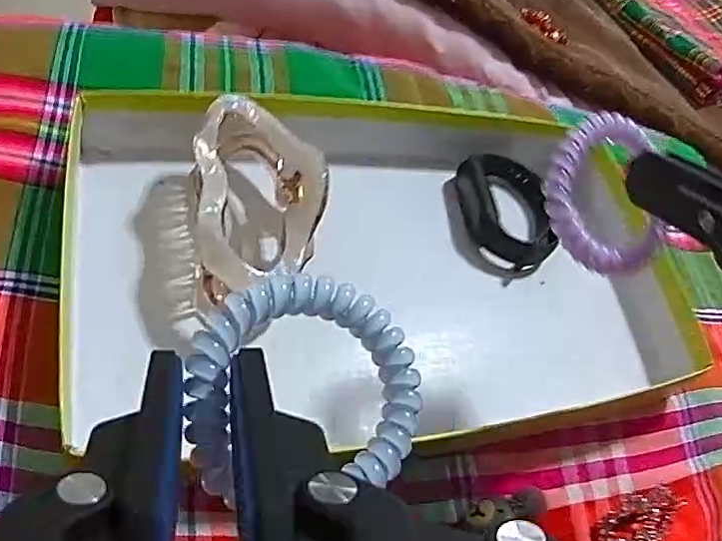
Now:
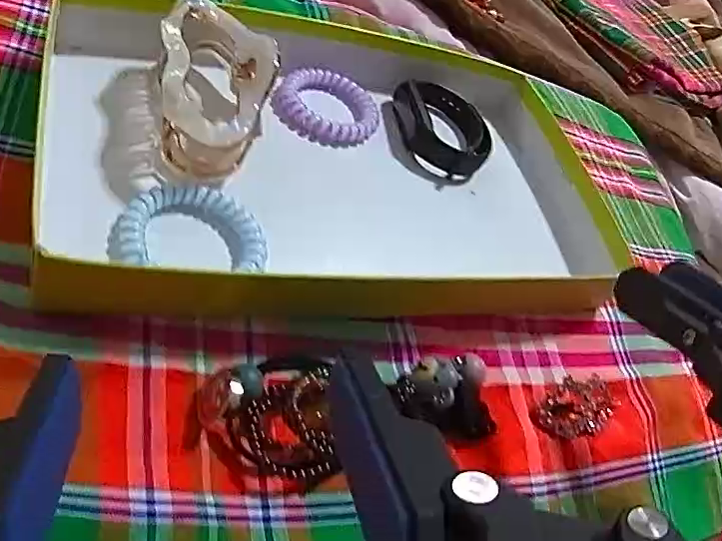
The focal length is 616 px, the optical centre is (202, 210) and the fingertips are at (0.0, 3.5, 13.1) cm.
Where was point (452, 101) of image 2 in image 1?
[518, 172]
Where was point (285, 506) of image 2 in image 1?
out of view
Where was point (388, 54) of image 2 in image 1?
[449, 129]
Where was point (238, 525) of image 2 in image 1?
out of view
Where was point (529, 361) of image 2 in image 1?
[594, 474]
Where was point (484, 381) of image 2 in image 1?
[544, 508]
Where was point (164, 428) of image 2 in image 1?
out of view
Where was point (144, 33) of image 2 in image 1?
[179, 134]
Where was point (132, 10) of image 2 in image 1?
[164, 110]
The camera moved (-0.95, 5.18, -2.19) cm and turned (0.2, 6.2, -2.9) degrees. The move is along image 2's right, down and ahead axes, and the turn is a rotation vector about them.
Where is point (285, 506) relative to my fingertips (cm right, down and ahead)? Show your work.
Match in image 1: out of view, so can't triangulate
Estimated depth ≈ 17.6 cm
Right of the camera ≈ 2.6 cm
Down from the camera ≈ 9.3 cm
Offset = (right, down, depth) - fingertips = (2.6, 9.3, 17.6) - (0.0, 3.5, 13.1) = (2.6, 5.8, 4.5) cm
Would the fingertips close on that exact spot? no
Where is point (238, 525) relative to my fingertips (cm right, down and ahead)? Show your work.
Match in image 1: out of view, so can't triangulate
Estimated depth ≈ 16.8 cm
Right of the camera ≈ 1.1 cm
Down from the camera ≈ 9.5 cm
Offset = (right, down, depth) - fingertips = (1.1, 9.5, 16.8) - (0.0, 3.5, 13.1) = (1.1, 6.0, 3.7) cm
Would the fingertips close on that exact spot? no
